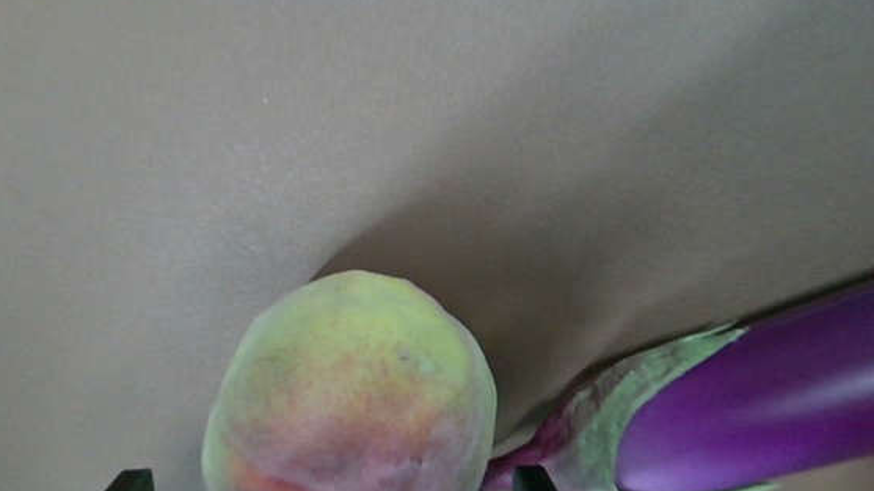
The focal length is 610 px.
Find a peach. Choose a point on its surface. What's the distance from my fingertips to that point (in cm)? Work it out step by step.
Where the fingertips would meet: pixel (335, 479), depth ≈ 16.4 cm
Peach: pixel (349, 436), depth ≈ 13.0 cm
Forward = object depth − fingertip depth = 13.0 − 16.4 = -3.4 cm
Right of the fingertips ≈ 0.5 cm
Down from the fingertips ≈ -2.1 cm
Total distance = √(forward² + right² + down²) = √((-3.4)² + 0.5² + (-2.1)²) = 4.0 cm
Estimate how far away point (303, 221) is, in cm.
18.6
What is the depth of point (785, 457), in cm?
14.2
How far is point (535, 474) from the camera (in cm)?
14.0
